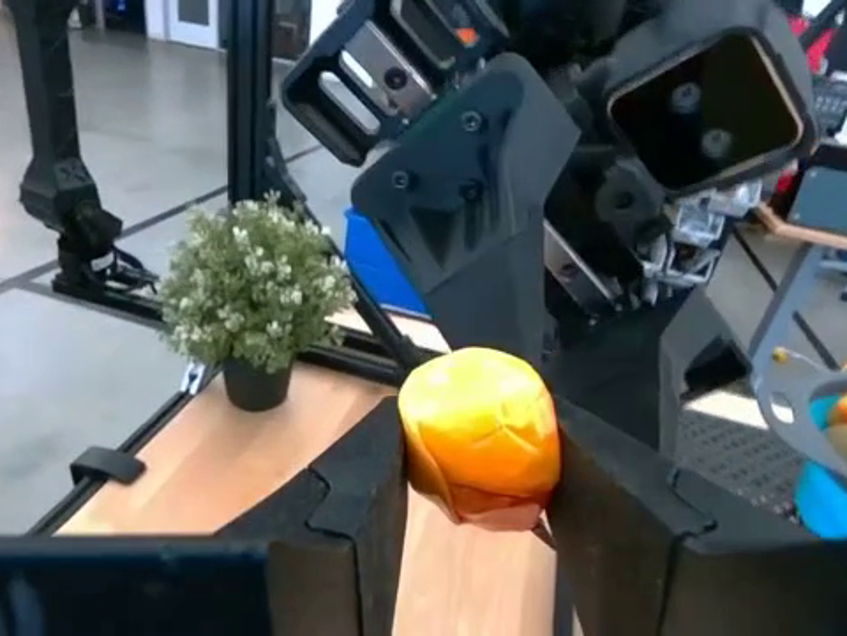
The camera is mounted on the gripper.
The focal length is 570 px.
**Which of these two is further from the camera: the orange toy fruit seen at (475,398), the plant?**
plant

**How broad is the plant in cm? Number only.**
17.4

